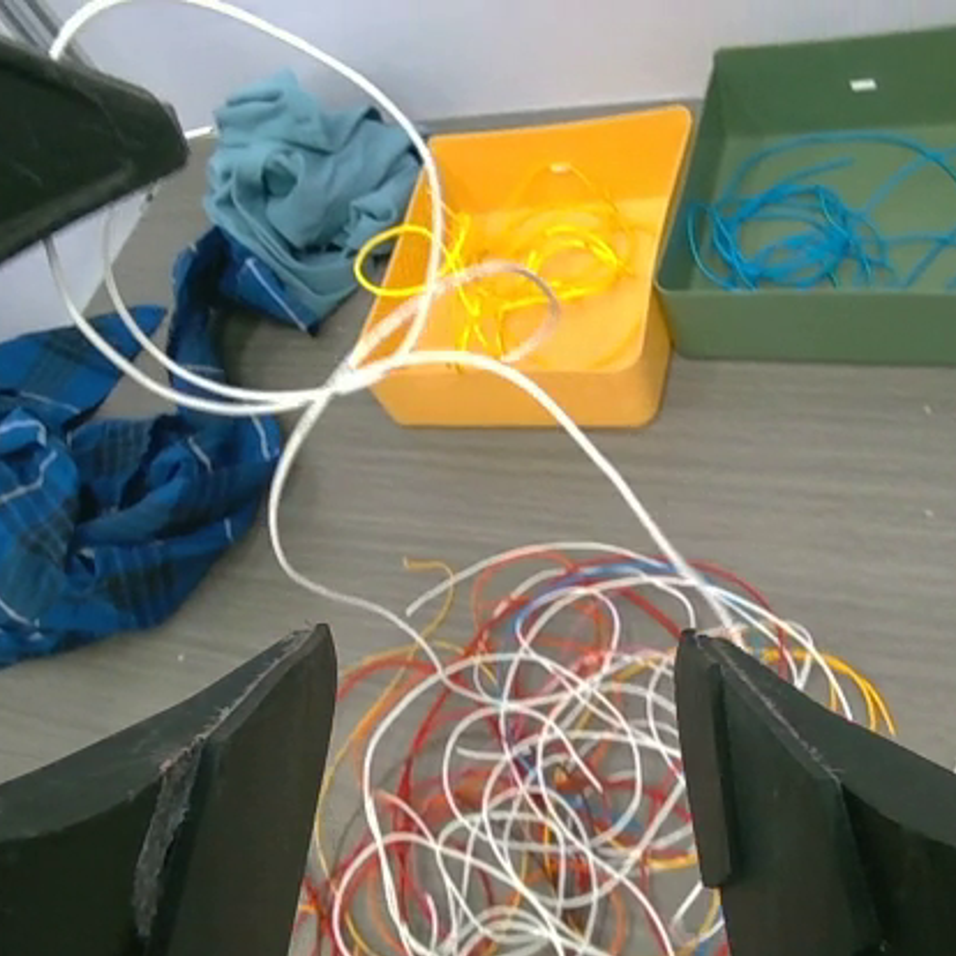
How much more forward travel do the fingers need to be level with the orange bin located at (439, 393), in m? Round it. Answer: 0.34 m
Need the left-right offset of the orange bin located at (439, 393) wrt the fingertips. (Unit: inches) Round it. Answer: 2 in to the left
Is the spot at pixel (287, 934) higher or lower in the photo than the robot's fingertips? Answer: lower
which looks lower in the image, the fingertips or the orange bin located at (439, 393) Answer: the fingertips
